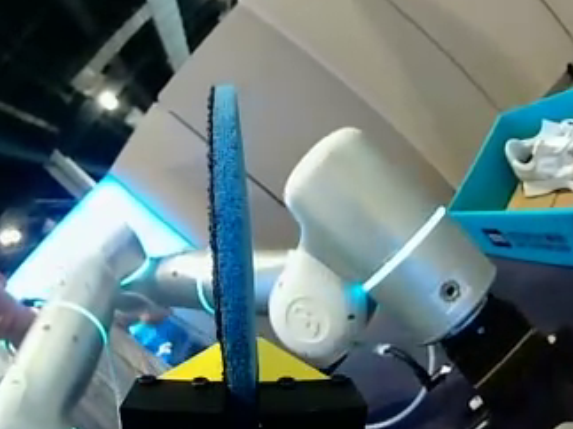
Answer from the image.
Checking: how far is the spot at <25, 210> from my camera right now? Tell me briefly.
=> Maybe 551 cm.
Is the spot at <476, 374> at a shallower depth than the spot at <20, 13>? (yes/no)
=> Yes.
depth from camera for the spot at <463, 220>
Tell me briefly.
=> 69 cm or so.
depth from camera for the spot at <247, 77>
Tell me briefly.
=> Depth: 180 cm.
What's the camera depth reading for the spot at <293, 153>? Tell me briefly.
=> Depth: 188 cm.
